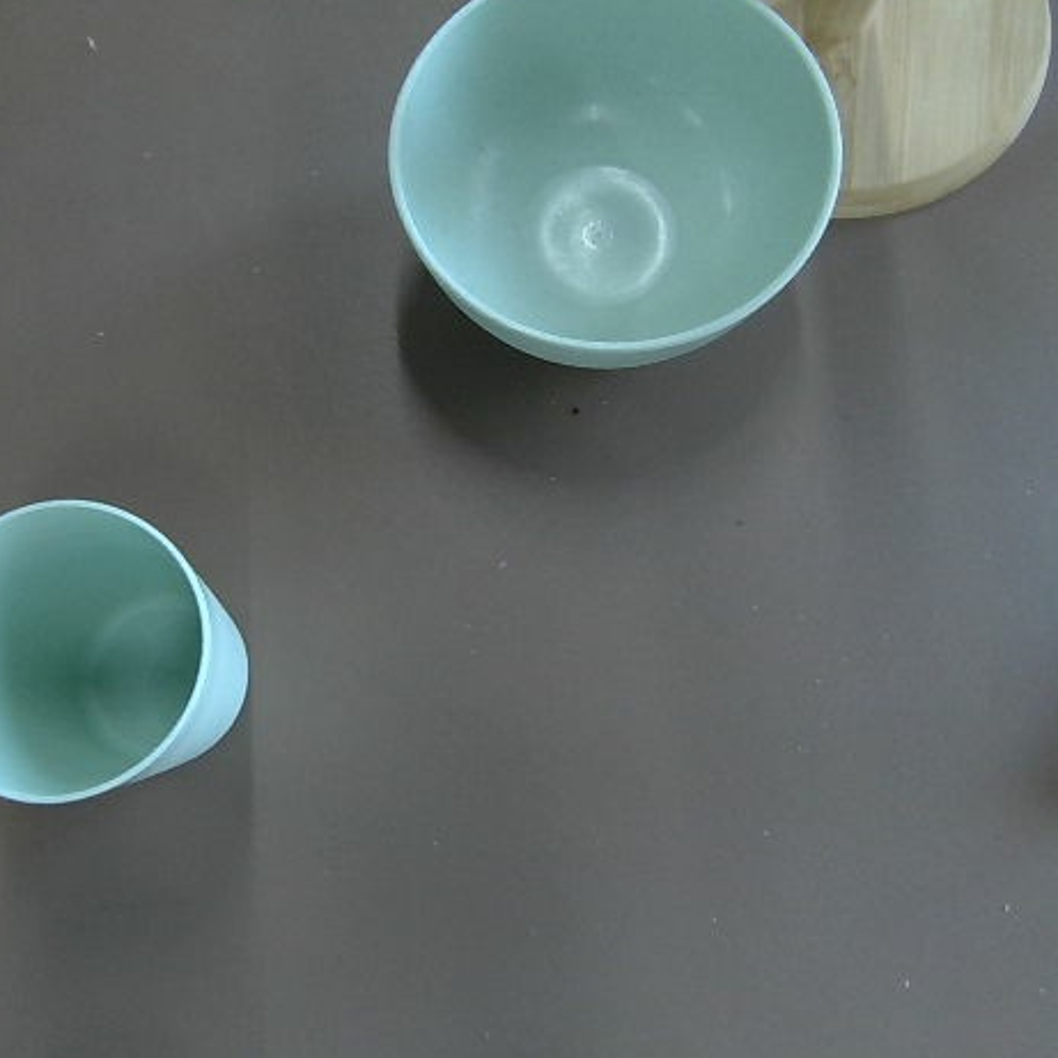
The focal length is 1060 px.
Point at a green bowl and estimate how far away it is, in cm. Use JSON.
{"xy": [618, 148], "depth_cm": 36.6}
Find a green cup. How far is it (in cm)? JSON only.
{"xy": [76, 664], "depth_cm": 34.1}
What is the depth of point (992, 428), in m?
0.349
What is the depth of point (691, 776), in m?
0.329
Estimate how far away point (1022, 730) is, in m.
0.326
